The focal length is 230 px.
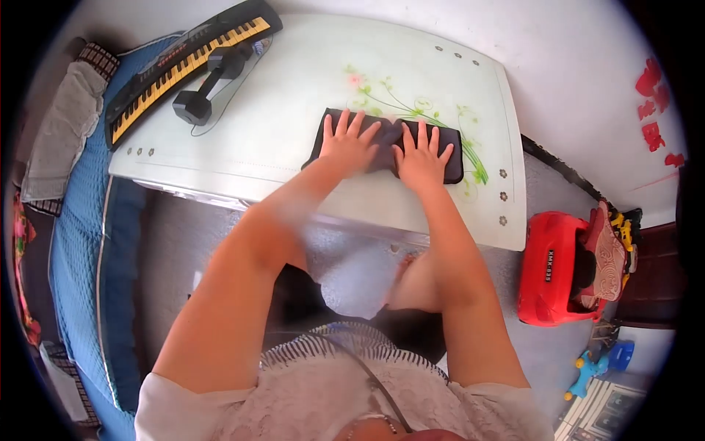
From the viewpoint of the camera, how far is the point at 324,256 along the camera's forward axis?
2.946 feet

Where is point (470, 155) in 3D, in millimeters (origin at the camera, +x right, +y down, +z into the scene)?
(303, -158, 490)

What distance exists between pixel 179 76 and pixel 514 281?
1629 millimetres

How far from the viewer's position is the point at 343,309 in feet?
2.88

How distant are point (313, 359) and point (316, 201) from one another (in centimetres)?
25.2

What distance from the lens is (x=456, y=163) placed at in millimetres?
469

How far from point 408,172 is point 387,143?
0.08m

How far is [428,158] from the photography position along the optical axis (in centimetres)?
43.7

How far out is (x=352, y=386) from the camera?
0.19 metres

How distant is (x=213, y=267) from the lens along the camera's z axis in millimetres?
219

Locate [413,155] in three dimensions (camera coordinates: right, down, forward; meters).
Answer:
(0.134, -0.129, 0.439)

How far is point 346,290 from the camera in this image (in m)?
0.89

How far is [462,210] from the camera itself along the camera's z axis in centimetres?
46.7

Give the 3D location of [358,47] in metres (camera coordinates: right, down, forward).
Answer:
(0.029, -0.508, 0.532)

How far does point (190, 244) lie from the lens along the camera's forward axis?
908 millimetres
